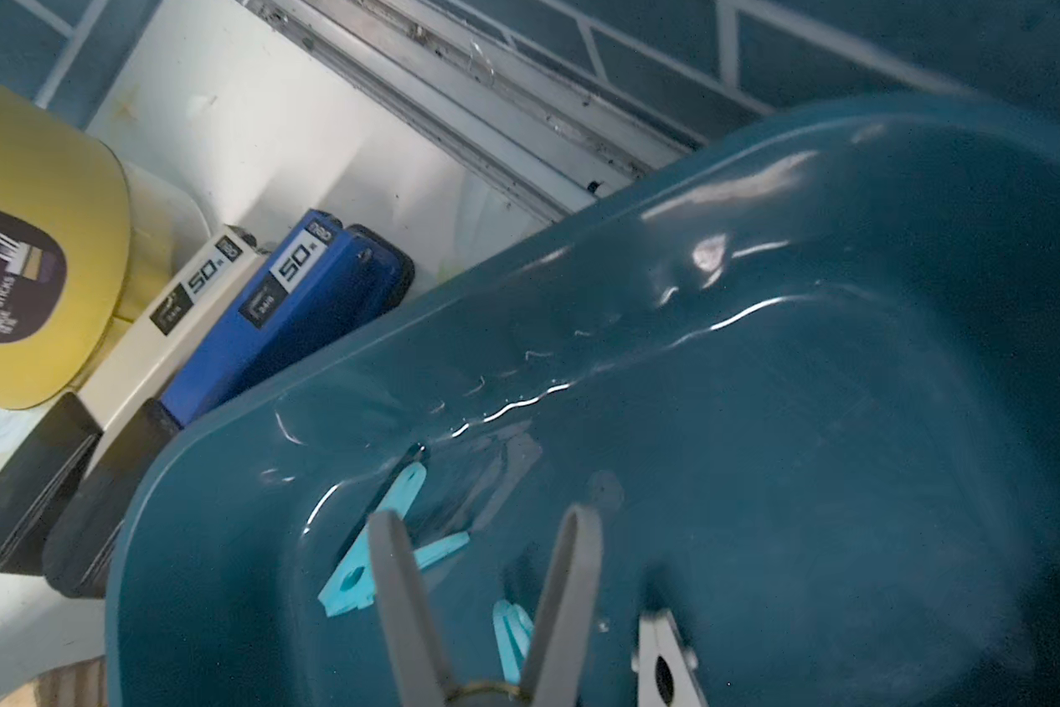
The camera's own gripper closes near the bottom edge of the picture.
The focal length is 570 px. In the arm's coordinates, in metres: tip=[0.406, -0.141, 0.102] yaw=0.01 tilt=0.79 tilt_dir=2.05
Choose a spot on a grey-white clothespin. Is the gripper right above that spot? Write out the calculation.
Grey-white clothespin: at (482, 693)
Going straight down, the gripper lands at: (480, 699)
Offset right in the picture ≈ 0.004 m
Offset up in the picture ≈ 0.003 m
Picture right, in the arm's axes = (cos(yaw), sin(yaw)) = (cos(0.01), sin(0.01)) = (1.000, 0.010)
Picture up, in the arm's axes = (-sin(yaw), cos(yaw)) = (-0.010, 1.000)
Move = offset right * picture right + offset up * picture up = 0.004 * (1.000, 0.010) + 0.003 * (-0.010, 1.000) = (0.004, 0.003) m
Target = tip + move = (0.406, -0.141) + (0.004, 0.003) = (0.410, -0.138) m
Length of the move = sqrt(0.004^2 + 0.003^2) = 0.005 m
Lined up (within 0.02 m)? 0.005 < 0.02, so yes
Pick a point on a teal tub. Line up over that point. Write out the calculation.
Teal tub: at (796, 274)
Going straight down, the gripper lands at: (480, 699)
Offset right in the picture ≈ 0.061 m
Offset up in the picture ≈ 0.089 m
Picture right, in the arm's axes = (cos(yaw), sin(yaw)) = (cos(0.01), sin(0.01)) = (1.000, 0.010)
Picture up, in the arm's axes = (-sin(yaw), cos(yaw)) = (-0.010, 1.000)
Move = offset right * picture right + offset up * picture up = 0.061 * (1.000, 0.010) + 0.089 * (-0.010, 1.000) = (0.060, 0.090) m
Target = tip + move = (0.406, -0.141) + (0.060, 0.090) = (0.466, -0.051) m
Length of the move = sqrt(0.060^2 + 0.090^2) = 0.108 m
Lined up already (within 0.02 m)? 0.108 >= 0.02, so no
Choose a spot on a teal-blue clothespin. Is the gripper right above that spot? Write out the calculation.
Teal-blue clothespin: at (351, 588)
Going straight down, the gripper lands at: (480, 699)
Offset right in the picture ≈ -0.083 m
Offset up in the picture ≈ 0.004 m
Picture right, in the arm's axes = (cos(yaw), sin(yaw)) = (cos(0.01), sin(0.01)) = (1.000, 0.010)
Picture up, in the arm's axes = (-sin(yaw), cos(yaw)) = (-0.010, 1.000)
Move = offset right * picture right + offset up * picture up = -0.083 * (1.000, 0.010) + 0.004 * (-0.010, 1.000) = (-0.083, 0.003) m
Target = tip + move = (0.406, -0.141) + (-0.083, 0.003) = (0.323, -0.138) m
Length of the move = sqrt((-0.083)^2 + 0.003^2) = 0.083 m
Lined up (within 0.02 m)? 0.083 >= 0.02, so no
